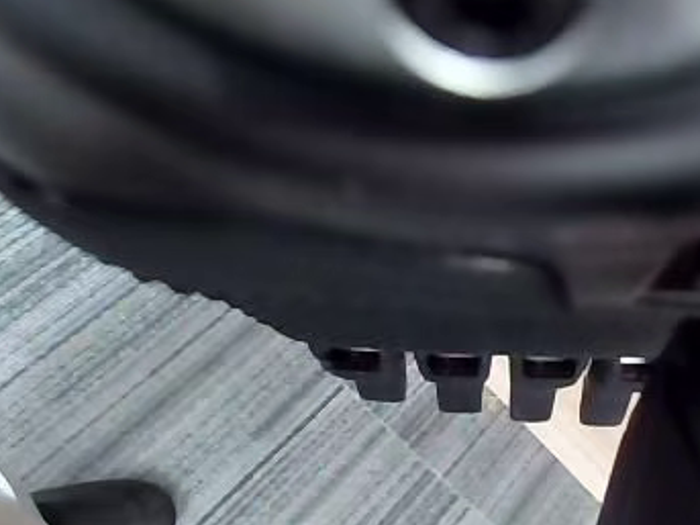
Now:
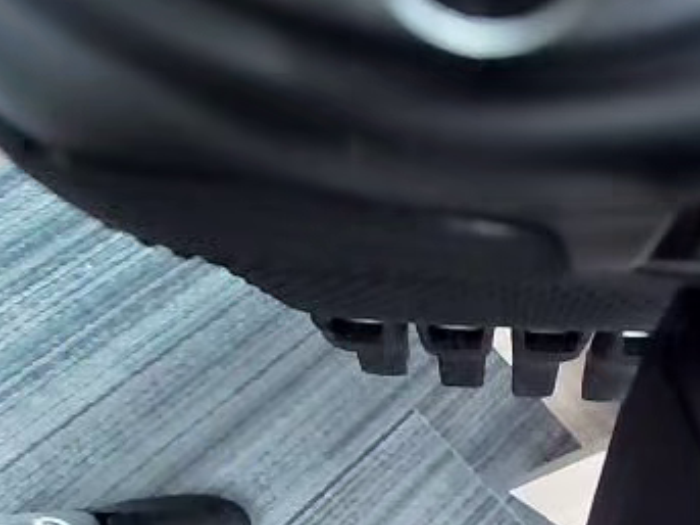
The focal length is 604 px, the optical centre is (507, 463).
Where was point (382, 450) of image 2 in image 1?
[312, 428]
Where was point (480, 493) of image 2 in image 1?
[417, 468]
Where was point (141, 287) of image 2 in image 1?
[42, 266]
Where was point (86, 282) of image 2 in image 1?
out of view
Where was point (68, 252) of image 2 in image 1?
out of view
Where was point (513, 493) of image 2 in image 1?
[450, 466]
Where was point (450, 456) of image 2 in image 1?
[383, 432]
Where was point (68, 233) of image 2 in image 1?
out of view
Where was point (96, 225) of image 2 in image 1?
out of view
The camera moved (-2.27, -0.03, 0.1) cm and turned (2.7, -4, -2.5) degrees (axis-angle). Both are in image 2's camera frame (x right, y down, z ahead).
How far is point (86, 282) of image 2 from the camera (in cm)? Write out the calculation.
Match in image 1: out of view, so can't triangulate
Depth by eye ≈ 52.9 cm
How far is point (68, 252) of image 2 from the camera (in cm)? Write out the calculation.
Match in image 1: out of view, so can't triangulate
Depth by eye ≈ 52.7 cm
